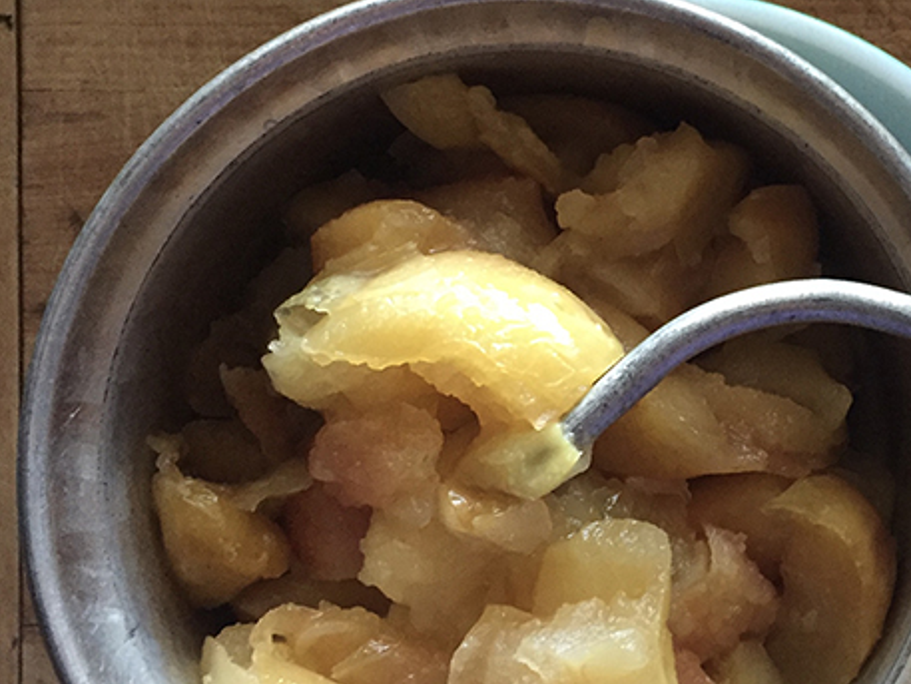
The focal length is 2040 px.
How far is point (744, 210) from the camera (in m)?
0.44
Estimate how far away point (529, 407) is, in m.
0.40
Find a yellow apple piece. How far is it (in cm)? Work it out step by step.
Pixel: (447, 338)
Edge pixels: (280, 326), (618, 345)
Apparent size = sqrt((618 - 280)**2 + (345 - 326)**2) = 339 px
Actual size ~ 6.7 cm
Distance = focal length * actual size / apparent size = 2040 * 6.7 / 339 = 40.3 cm
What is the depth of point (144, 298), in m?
0.41
